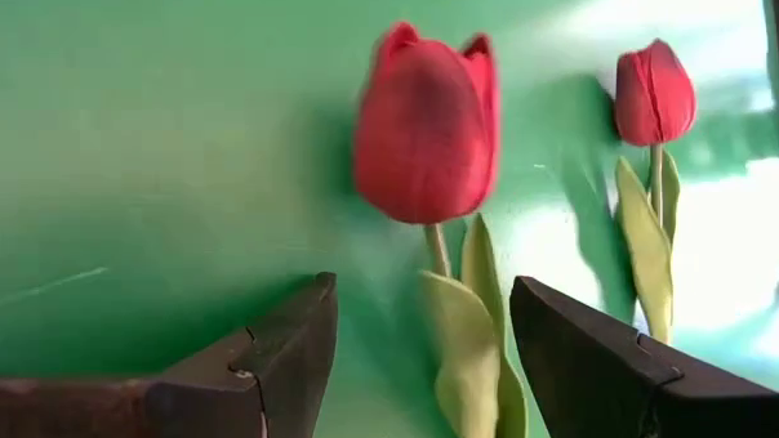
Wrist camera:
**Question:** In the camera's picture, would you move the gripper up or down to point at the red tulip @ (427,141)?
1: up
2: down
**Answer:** 1

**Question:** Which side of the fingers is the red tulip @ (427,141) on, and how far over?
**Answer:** right by 0.2 centimeters

